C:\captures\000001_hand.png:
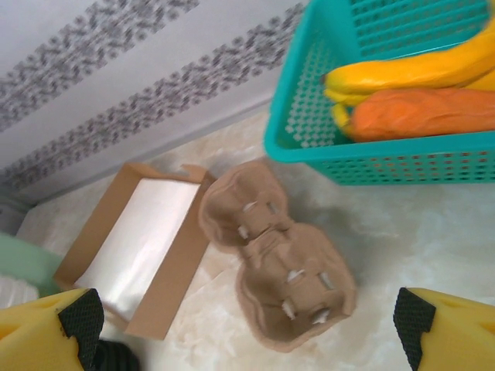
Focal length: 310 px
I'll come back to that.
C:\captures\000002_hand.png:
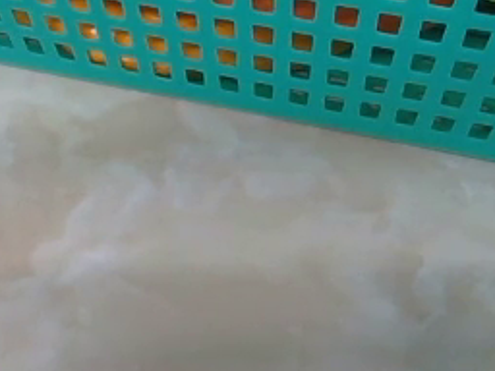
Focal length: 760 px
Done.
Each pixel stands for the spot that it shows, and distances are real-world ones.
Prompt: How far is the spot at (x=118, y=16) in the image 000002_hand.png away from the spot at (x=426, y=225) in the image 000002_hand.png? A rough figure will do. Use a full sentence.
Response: distance from the spot at (x=118, y=16) in the image 000002_hand.png to the spot at (x=426, y=225) in the image 000002_hand.png is roughly 107mm

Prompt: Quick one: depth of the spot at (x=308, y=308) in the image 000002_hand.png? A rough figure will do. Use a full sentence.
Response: The distance from the camera to the spot at (x=308, y=308) in the image 000002_hand.png is 204mm.

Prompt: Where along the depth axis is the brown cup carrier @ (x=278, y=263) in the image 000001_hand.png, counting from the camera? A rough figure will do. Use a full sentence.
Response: The brown cup carrier @ (x=278, y=263) in the image 000001_hand.png sits 313mm from the camera.

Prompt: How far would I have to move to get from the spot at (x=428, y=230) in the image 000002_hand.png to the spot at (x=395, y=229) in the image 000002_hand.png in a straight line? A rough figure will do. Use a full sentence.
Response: The direct distance between the spot at (x=428, y=230) in the image 000002_hand.png and the spot at (x=395, y=229) in the image 000002_hand.png works out to 9mm.

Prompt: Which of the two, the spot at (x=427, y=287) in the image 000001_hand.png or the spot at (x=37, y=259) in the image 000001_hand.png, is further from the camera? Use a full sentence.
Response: Measured from the camera, the farther of the spot at (x=427, y=287) in the image 000001_hand.png and the spot at (x=37, y=259) in the image 000001_hand.png is the spot at (x=37, y=259) in the image 000001_hand.png.

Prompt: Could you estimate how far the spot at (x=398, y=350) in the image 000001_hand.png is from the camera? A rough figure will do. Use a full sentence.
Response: The range from the camera to the spot at (x=398, y=350) in the image 000001_hand.png is 237mm.

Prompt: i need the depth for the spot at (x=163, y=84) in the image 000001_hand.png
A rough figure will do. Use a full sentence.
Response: Seen from the camera, the spot at (x=163, y=84) in the image 000001_hand.png lies at a depth of 504mm.

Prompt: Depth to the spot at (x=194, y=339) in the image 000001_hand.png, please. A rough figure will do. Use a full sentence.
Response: The distance from the camera to the spot at (x=194, y=339) in the image 000001_hand.png is 336mm.

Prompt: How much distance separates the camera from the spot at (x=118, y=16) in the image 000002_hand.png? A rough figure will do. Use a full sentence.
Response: The picture puts the spot at (x=118, y=16) in the image 000002_hand.png at a depth of 214mm.

